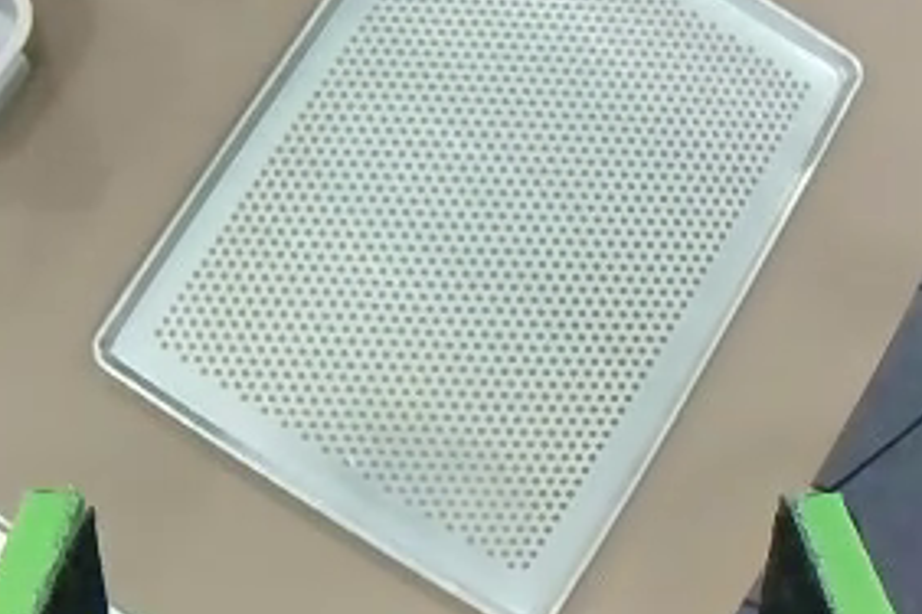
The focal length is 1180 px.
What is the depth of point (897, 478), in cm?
153.4
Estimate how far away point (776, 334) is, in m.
0.686
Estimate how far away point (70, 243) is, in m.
0.683
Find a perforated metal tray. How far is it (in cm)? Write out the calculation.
Pixel: (475, 217)
Edges: (269, 81), (707, 360)
Size in the image = √((707 − 269)² + (360 − 81)²) = 519 px
Real size ≈ 30.9 cm
Distance from the camera = focal length × real size ÷ size in the image = 1180 × 30.9 ÷ 519 = 70.3 cm
